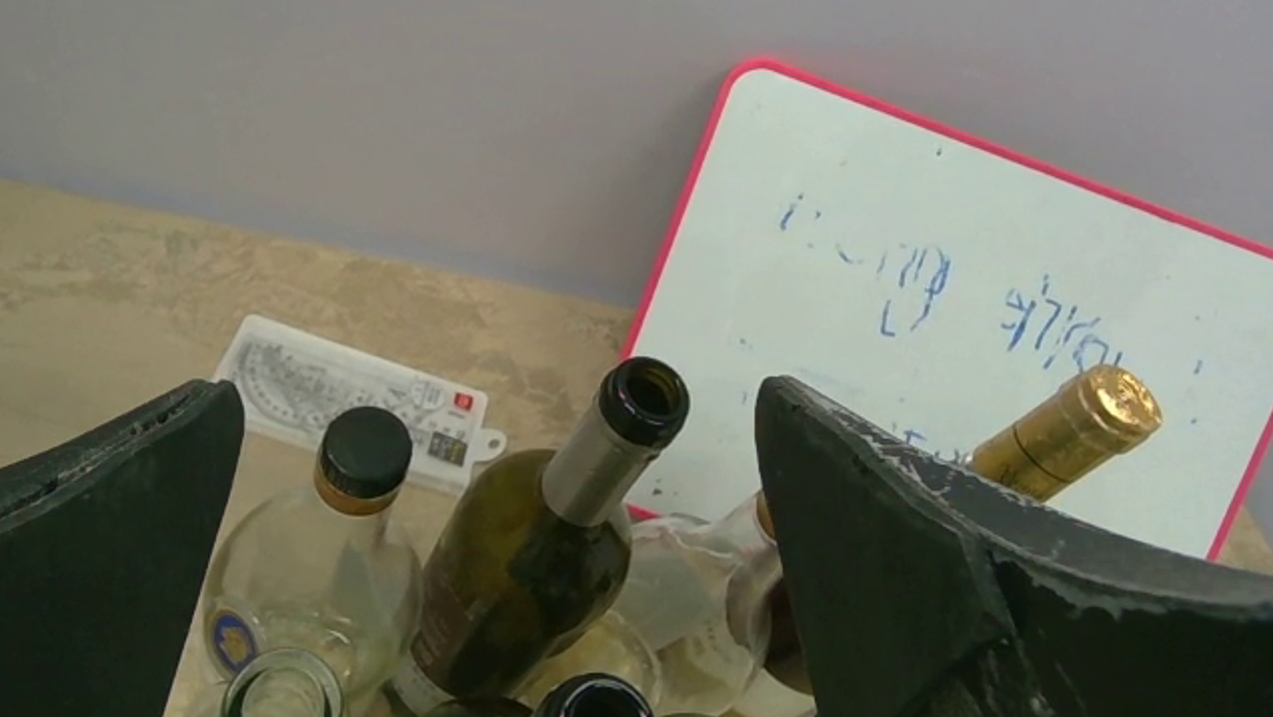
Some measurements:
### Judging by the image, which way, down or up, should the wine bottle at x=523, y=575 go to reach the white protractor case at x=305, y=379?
Up

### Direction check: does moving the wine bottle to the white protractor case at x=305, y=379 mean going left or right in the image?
Left

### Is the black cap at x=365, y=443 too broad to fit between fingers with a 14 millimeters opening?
Yep

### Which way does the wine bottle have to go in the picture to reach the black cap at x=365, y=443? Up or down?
Up

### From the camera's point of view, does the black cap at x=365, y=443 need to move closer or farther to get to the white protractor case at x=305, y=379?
Farther

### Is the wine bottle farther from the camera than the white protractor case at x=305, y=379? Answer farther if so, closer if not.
Closer

